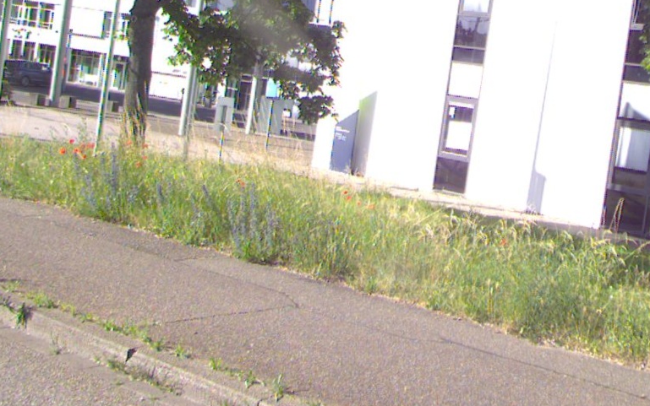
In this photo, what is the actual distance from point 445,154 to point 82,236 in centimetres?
1701

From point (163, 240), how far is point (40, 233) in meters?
1.13

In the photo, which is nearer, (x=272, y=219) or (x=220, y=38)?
(x=272, y=219)

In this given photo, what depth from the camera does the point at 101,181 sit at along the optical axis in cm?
1030

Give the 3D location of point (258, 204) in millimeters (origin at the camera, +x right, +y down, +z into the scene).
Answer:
(-602, 4, 8137)

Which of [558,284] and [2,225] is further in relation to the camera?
[2,225]

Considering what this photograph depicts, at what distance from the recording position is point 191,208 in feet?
30.1

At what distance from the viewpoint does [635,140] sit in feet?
67.9

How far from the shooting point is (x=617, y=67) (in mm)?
20992

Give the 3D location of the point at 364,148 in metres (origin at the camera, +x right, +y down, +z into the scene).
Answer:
(1.30, -1.65, 26.50)

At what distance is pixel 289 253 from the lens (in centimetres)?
817

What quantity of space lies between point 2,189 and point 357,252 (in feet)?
16.5

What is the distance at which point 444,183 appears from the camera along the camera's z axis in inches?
1100

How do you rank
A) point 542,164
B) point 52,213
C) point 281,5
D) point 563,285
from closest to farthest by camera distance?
point 563,285
point 52,213
point 281,5
point 542,164

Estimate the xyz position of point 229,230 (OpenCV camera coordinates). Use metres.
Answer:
(-0.91, 0.25, 8.65)

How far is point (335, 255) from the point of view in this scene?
800 centimetres

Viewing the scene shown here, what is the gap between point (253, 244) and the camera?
27.0 feet

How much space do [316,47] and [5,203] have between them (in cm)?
668

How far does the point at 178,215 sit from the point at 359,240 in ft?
6.66

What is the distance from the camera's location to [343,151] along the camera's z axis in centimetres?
2642

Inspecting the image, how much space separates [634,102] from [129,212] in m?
15.3

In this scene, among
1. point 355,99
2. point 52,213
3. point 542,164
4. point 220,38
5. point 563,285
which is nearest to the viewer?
point 563,285

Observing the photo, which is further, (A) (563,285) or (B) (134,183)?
(B) (134,183)
